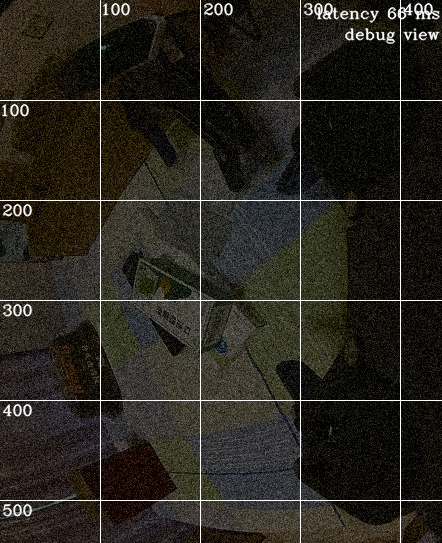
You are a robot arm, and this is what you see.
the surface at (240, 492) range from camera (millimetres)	256
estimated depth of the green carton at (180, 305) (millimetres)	232
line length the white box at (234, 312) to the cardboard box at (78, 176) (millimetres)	285
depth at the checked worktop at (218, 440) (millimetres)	278
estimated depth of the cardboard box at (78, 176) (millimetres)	302
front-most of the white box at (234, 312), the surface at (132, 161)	white box at (234, 312)
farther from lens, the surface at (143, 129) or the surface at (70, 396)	surface at (70, 396)
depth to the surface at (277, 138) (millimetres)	219
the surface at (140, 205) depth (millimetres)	355
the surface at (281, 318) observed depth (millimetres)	229
